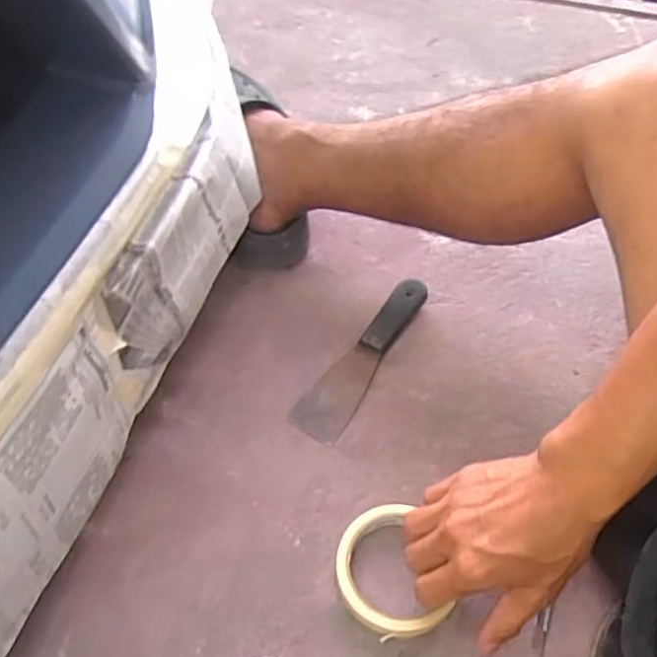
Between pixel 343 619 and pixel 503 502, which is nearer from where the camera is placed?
pixel 503 502

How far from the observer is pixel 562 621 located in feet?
1.460

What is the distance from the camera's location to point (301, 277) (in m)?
0.667

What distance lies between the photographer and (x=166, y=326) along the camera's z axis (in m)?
0.515

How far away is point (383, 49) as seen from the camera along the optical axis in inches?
38.08

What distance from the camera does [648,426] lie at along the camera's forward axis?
347 millimetres

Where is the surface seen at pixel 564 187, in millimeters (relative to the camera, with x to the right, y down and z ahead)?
(186, -110, 494)

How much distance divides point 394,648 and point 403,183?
1.235ft

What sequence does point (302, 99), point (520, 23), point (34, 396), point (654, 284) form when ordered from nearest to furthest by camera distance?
point (34, 396) < point (654, 284) < point (302, 99) < point (520, 23)

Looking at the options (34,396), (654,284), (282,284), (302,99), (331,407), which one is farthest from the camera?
(302,99)

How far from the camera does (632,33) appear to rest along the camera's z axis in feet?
3.444

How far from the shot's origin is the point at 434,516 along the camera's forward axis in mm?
427

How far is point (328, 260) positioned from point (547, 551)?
39.8cm

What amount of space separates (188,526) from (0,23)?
367 mm

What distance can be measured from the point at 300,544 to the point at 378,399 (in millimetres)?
151

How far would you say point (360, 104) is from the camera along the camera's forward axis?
0.881 metres

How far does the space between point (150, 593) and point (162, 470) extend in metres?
0.103

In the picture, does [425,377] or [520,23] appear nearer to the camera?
[425,377]

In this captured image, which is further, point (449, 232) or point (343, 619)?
point (449, 232)

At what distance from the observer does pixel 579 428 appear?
1.223ft

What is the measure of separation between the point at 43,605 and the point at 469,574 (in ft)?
0.999

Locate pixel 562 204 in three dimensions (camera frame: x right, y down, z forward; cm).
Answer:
(18.8, -9.9, 50.4)

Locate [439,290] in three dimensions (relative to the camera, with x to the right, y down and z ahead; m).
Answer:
(0.118, -0.040, 0.665)
